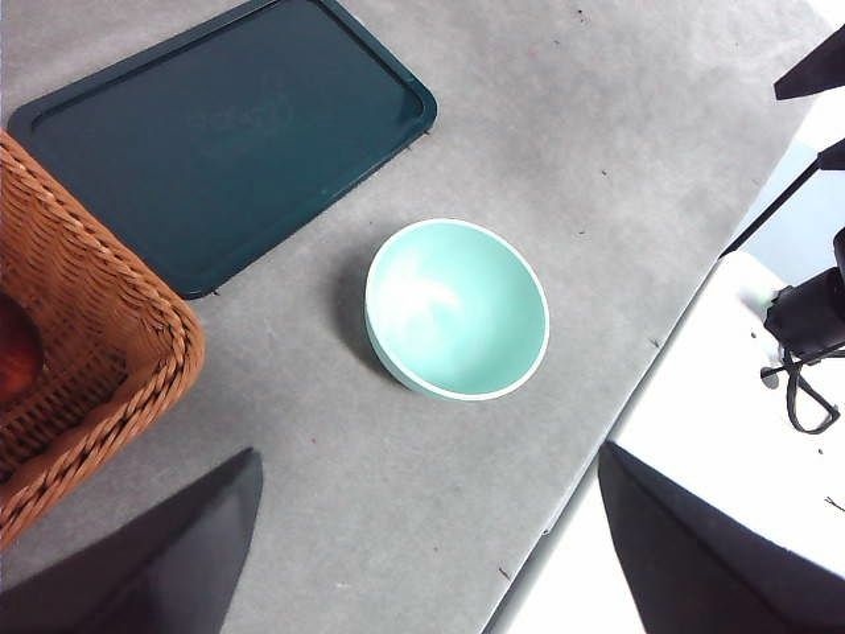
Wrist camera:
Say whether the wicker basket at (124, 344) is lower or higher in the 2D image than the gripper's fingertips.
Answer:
Higher
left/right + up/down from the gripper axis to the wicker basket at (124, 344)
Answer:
Left by 6.5 inches; down by 2.1 inches
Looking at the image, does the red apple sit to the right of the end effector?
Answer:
No
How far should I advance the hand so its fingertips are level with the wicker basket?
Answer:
7.5 inches
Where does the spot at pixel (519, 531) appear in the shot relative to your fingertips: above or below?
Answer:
Below
